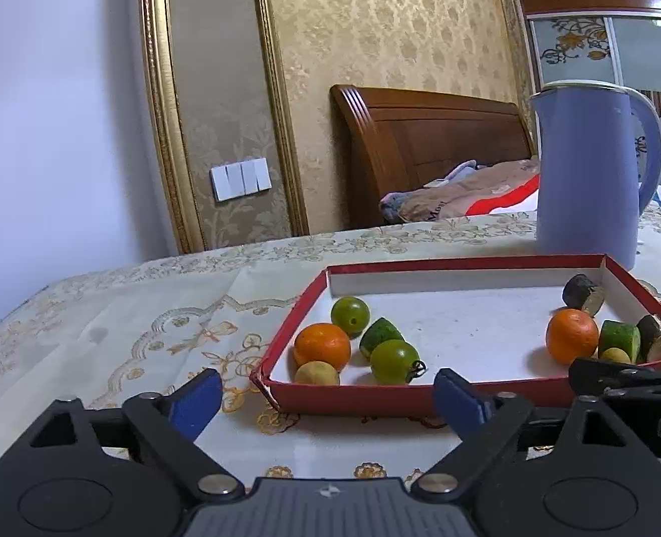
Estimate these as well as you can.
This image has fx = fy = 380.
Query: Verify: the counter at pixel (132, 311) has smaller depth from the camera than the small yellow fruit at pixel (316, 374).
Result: no
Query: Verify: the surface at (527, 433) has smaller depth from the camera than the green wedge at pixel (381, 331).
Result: yes
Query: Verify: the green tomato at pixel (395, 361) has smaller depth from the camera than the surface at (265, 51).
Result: yes
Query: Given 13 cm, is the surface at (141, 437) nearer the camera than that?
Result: yes
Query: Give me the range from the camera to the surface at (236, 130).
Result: about 94.7 cm
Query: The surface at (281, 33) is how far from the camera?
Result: about 102.5 cm
